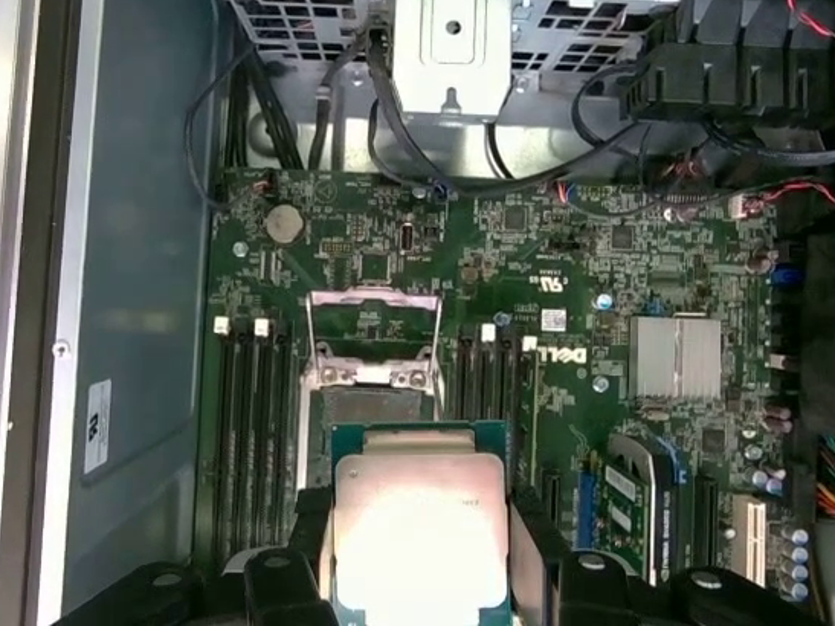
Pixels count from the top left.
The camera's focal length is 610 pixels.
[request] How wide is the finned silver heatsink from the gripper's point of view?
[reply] 0.046 m
